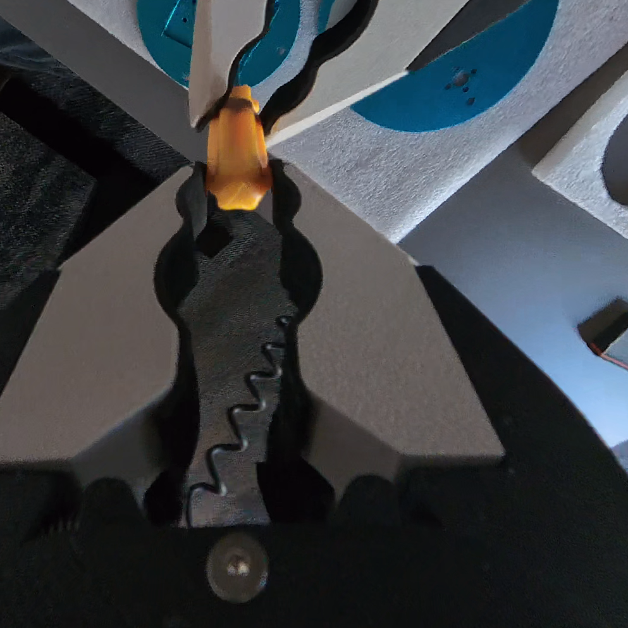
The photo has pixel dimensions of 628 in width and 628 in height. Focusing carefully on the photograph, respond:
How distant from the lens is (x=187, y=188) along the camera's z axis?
0.371 ft

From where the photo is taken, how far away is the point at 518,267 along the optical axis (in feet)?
1.23

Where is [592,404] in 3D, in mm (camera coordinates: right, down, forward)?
(230, 67, 493)

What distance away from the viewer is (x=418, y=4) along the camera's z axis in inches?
5.02

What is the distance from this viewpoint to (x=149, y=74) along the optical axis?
24.1cm

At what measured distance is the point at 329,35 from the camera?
145mm

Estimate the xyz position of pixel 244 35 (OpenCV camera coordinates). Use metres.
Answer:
(-0.020, -0.080, 0.133)

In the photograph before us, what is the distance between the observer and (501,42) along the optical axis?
0.26m

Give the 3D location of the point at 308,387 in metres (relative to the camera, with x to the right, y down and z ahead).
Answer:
(-0.001, 0.009, 0.077)

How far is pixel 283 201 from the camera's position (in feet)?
0.38

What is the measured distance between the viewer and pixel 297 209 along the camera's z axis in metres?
0.11

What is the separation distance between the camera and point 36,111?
85.3 centimetres
